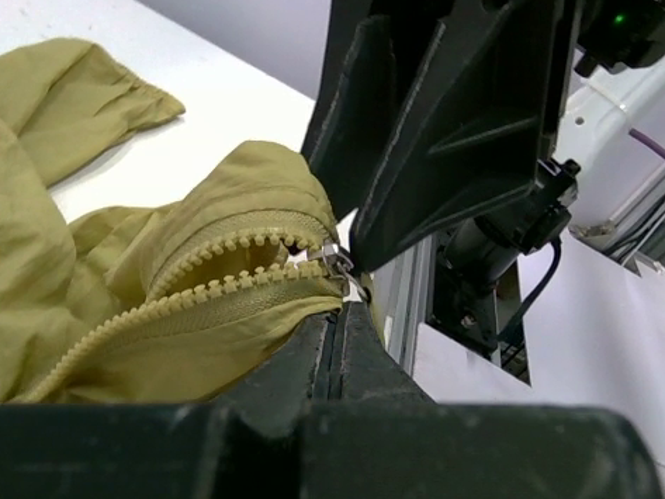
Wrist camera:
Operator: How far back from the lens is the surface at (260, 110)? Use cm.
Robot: In this image, the depth of the surface at (260, 110) is roughly 62.4 centimeters.
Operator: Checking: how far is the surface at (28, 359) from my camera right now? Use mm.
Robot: Measured from the camera, the surface at (28, 359) is 253 millimeters away.
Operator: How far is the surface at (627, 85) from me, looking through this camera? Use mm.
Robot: Along the camera's viewing axis, the surface at (627, 85) is 435 millimeters out.
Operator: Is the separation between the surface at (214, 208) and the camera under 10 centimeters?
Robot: nope
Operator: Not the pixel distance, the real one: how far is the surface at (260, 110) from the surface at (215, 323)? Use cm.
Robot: Measured in 3D, the distance from the surface at (260, 110) to the surface at (215, 323) is 51.5 centimeters.
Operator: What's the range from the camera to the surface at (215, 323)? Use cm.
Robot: The depth of the surface at (215, 323) is 14.1 centimeters.
